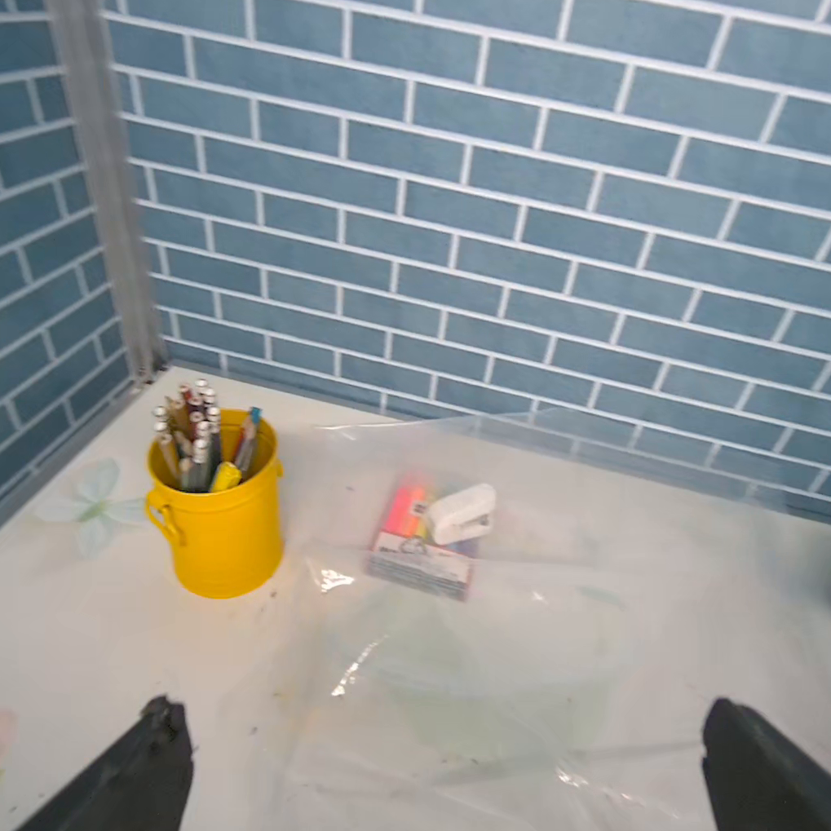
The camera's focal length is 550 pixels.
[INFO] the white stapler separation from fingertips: 44.3 cm
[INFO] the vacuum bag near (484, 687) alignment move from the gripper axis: right 2.9 cm; down 28.6 cm
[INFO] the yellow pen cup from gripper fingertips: 35.1 cm
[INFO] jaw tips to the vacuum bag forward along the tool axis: 22.1 cm
